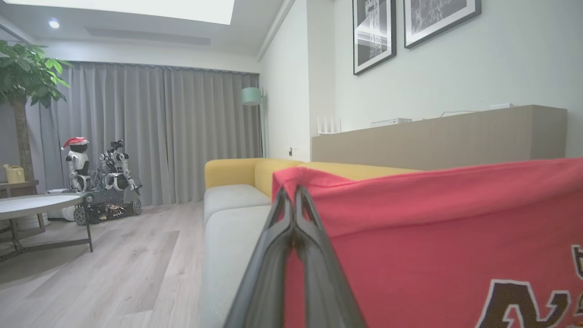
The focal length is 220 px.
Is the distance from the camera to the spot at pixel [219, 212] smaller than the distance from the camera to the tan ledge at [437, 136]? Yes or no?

No.

